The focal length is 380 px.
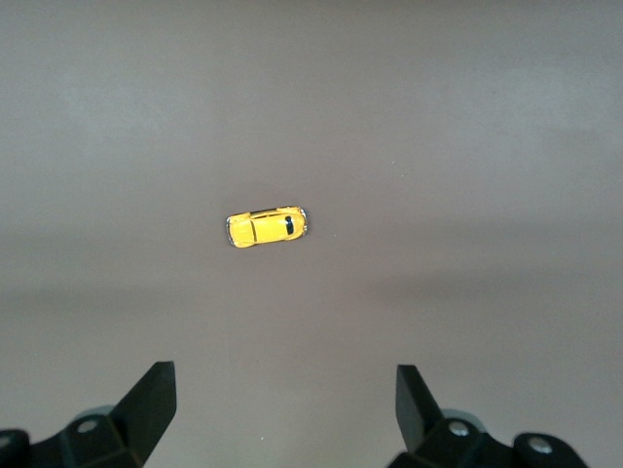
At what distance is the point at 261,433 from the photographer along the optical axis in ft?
2.03

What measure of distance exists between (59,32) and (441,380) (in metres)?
0.74

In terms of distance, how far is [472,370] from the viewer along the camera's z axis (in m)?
0.60

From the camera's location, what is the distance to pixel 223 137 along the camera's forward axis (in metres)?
0.52

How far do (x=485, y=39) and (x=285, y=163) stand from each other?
12.26 inches

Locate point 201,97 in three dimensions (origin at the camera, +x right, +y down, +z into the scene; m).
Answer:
(-0.150, -0.186, 0.504)

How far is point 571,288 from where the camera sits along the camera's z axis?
0.57 metres

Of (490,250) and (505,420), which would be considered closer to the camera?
(490,250)

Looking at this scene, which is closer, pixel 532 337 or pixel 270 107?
pixel 270 107

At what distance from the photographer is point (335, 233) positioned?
548mm

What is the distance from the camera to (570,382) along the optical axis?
60.5 centimetres

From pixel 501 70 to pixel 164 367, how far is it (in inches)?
21.61

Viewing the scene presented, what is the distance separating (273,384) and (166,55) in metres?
0.50

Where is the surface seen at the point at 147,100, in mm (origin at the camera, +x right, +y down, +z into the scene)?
(-224, -181, 503)

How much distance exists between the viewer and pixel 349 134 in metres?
0.52

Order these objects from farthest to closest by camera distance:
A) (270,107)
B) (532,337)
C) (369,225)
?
(532,337) → (369,225) → (270,107)

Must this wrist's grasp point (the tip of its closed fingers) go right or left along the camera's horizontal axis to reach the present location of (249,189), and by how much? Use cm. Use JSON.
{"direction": "left", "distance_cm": 8.0}

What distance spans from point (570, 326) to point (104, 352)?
28.72 inches

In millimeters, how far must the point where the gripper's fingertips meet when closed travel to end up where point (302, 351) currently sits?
440

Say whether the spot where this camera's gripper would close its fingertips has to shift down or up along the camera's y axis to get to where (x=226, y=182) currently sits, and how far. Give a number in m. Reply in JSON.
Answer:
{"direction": "up", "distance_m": 0.134}

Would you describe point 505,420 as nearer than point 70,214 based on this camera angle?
No

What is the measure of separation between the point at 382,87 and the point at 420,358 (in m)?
0.41

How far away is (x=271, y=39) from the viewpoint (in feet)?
1.61

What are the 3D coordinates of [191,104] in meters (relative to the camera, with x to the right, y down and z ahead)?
(-0.165, -0.176, 0.506)

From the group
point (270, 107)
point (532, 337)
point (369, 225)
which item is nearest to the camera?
point (270, 107)

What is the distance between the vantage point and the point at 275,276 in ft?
1.84

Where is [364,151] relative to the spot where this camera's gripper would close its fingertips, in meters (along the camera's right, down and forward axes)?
(0.081, -0.176, 0.359)
